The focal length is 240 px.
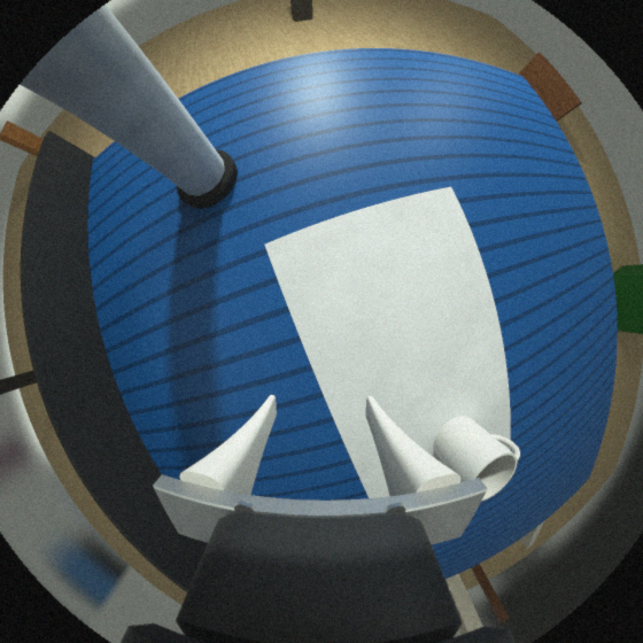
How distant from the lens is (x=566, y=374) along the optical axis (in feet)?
0.960

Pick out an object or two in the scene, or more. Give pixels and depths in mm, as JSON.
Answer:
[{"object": "mug", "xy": [475, 452], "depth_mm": 212}]

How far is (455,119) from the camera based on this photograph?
10.21 inches

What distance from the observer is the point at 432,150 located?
0.267m

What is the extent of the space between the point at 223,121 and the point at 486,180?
1.407ft

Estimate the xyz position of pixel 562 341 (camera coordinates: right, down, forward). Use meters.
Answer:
(0.456, 0.038, 0.288)

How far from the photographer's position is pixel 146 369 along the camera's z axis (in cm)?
29.4

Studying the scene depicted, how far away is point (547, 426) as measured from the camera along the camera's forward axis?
301mm

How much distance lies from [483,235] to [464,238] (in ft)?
0.128

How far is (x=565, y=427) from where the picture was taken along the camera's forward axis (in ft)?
0.994

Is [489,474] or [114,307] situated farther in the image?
[114,307]

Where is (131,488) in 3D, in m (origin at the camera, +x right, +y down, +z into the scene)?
(-0.305, 0.269, 0.229)

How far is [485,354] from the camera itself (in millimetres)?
289

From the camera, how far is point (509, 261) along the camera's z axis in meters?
0.278

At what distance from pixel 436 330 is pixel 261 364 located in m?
0.231

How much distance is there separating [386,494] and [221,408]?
0.293m
